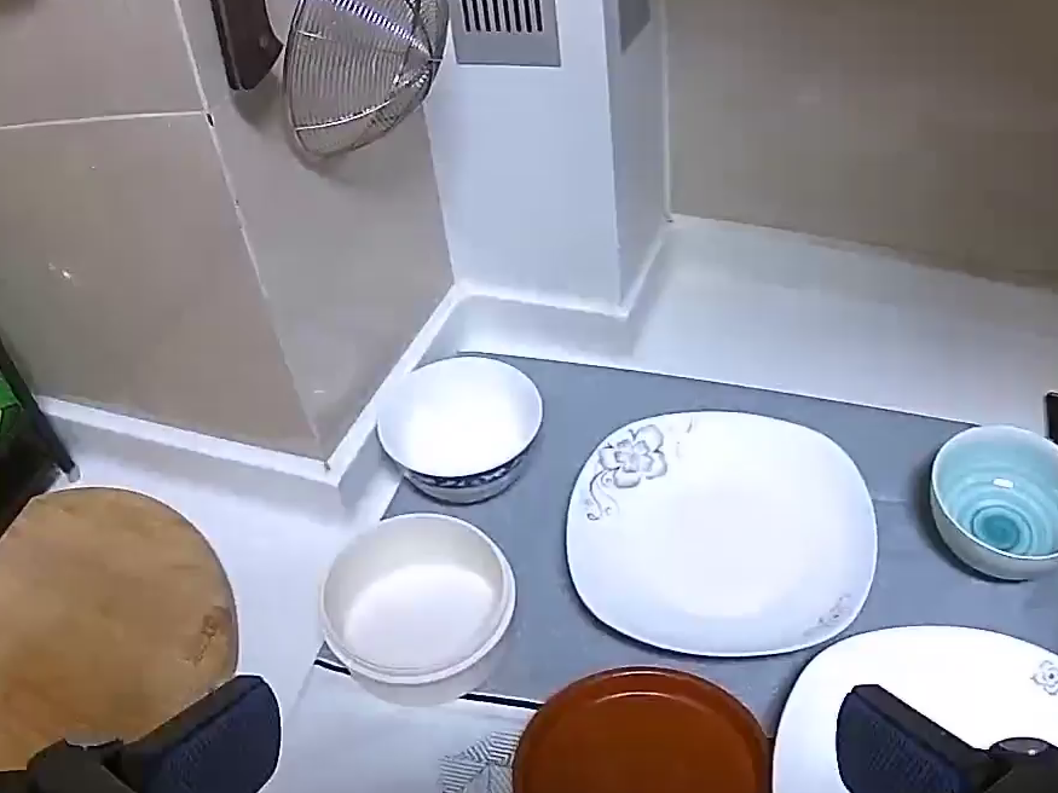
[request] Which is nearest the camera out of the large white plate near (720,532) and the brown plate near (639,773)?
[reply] the brown plate
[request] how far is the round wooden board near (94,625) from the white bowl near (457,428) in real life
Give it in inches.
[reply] 12.3 inches
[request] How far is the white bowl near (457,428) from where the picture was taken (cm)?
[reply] 65.1 centimetres
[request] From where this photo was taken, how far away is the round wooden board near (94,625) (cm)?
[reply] 61.0 centimetres
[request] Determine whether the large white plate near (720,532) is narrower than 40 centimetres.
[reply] yes
